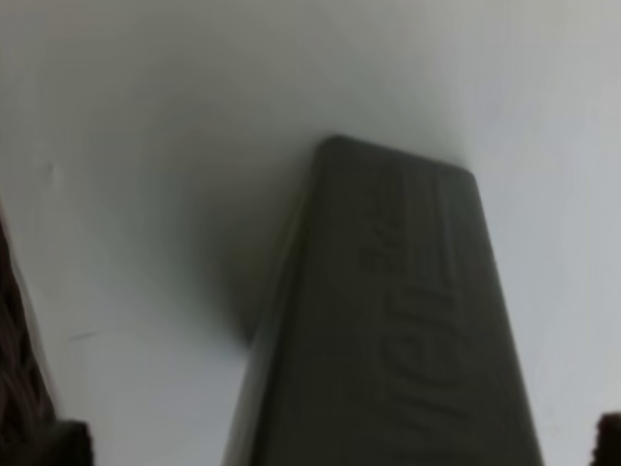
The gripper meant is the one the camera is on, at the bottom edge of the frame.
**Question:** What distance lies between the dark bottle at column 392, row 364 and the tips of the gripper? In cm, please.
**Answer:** 2.6 centimetres

